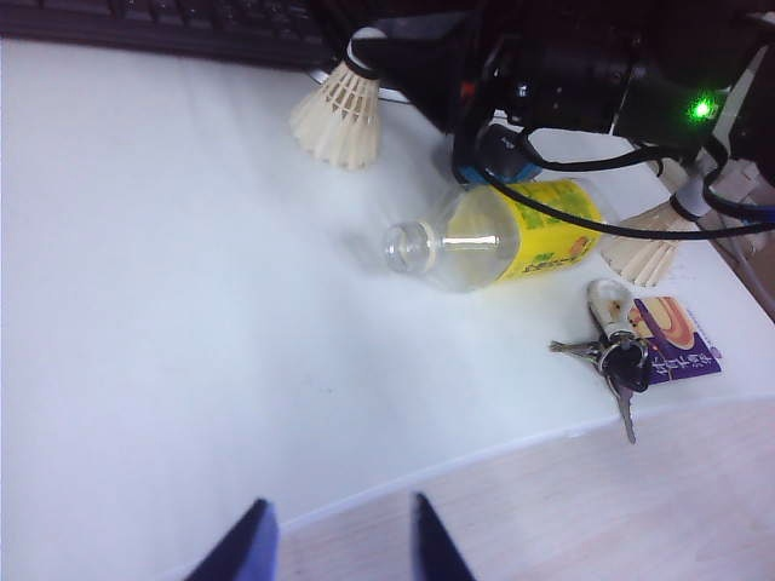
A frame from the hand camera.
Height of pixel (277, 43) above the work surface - 2.5 centimeters.
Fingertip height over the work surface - 14.5 centimeters.
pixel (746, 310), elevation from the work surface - 0.0 centimeters.
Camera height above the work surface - 23.9 centimeters.
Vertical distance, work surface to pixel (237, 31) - 2.7 centimeters.
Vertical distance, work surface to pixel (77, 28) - 1.7 centimeters.
